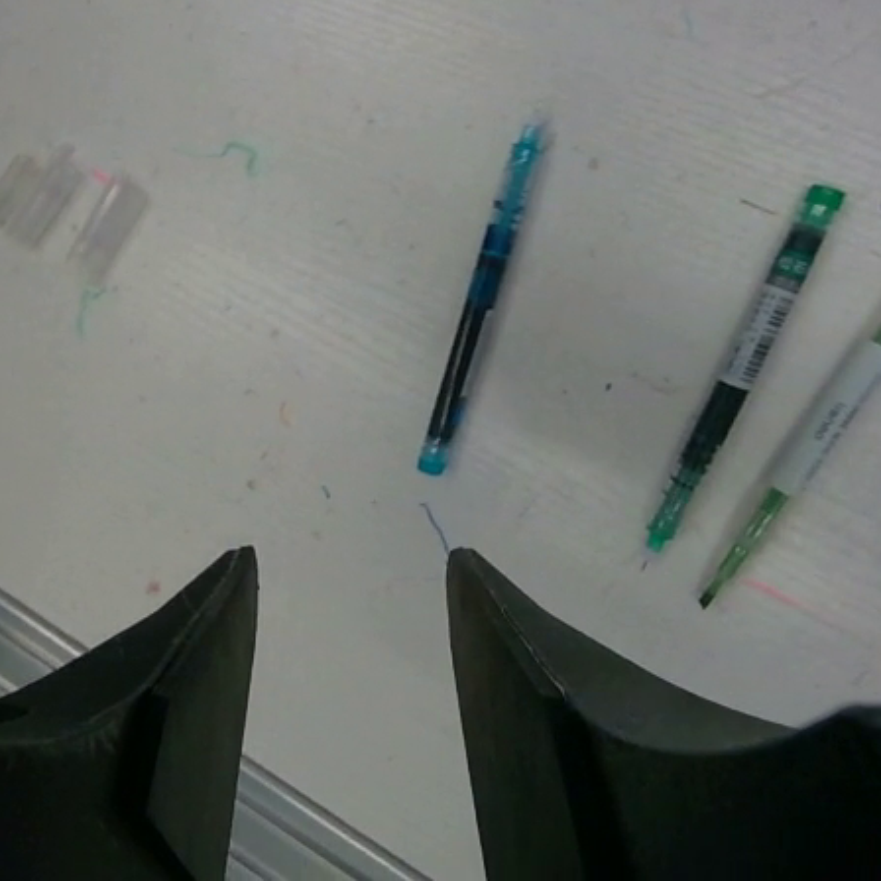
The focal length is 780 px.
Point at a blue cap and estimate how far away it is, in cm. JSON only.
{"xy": [431, 463], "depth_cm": 26.3}
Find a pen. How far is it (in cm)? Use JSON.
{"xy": [524, 162], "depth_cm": 23.3}
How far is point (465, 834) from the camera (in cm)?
29.7
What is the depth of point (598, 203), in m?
0.23
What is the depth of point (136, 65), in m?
0.28
